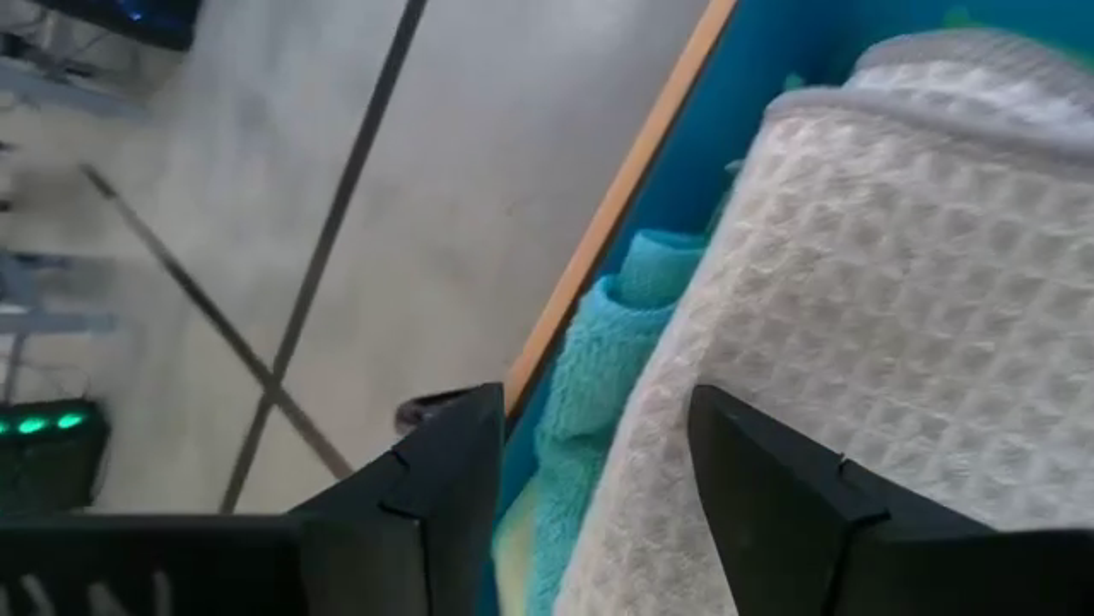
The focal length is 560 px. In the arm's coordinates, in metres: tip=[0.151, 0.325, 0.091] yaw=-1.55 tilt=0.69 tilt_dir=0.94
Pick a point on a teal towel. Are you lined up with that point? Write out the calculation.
Teal towel: at (588, 370)
Going straight down, the gripper lands at: (631, 403)
Offset right in the image ≈ -0.022 m
Offset up in the image ≈ 0.005 m
Image right, in the arm's axes = (cos(yaw), sin(yaw)) = (cos(-1.55), sin(-1.55)) = (0.021, -1.000)
Image up, in the arm's axes = (-sin(yaw), cos(yaw)) = (1.000, 0.021)
Move = offset right × image right + offset up × image up = -0.022 × (0.021, -1.000) + 0.005 × (1.000, 0.021) = (0.005, 0.022) m
Target = tip + move = (0.151, 0.325) + (0.005, 0.022) = (0.156, 0.347) m
Length of the move = √(0.005² + 0.022²) = 0.023 m
Lined up (within 0.02 m)? 0.023 ≥ 0.02, so no
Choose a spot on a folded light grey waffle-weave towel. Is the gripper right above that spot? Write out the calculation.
Folded light grey waffle-weave towel: at (889, 325)
Going straight down, the gripper lands at: (631, 403)
Offset right in the image ≈ 0.047 m
Offset up in the image ≈ 0.016 m
Image right, in the arm's axes = (cos(yaw), sin(yaw)) = (cos(-1.55), sin(-1.55)) = (0.021, -1.000)
Image up, in the arm's axes = (-sin(yaw), cos(yaw)) = (1.000, 0.021)
Move = offset right × image right + offset up × image up = 0.047 × (0.021, -1.000) + 0.016 × (1.000, 0.021) = (0.017, -0.047) m
Target = tip + move = (0.151, 0.325) + (0.017, -0.047) = (0.168, 0.278) m
Length of the move = √(0.017² + (-0.047)²) = 0.050 m
Lined up (within 0.02 m)? 0.050 ≥ 0.02, so no
